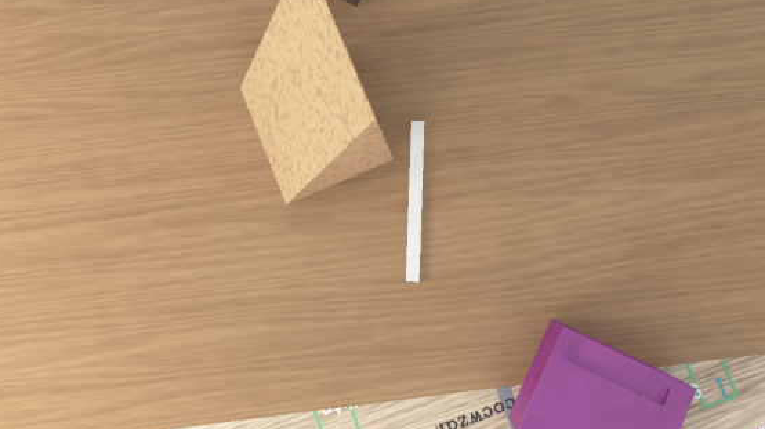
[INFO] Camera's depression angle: 85 deg
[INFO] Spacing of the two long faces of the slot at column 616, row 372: 13 mm
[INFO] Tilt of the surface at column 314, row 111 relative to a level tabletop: 63 deg
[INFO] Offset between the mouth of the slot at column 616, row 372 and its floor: 4 mm
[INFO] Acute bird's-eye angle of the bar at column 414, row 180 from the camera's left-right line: 88 deg
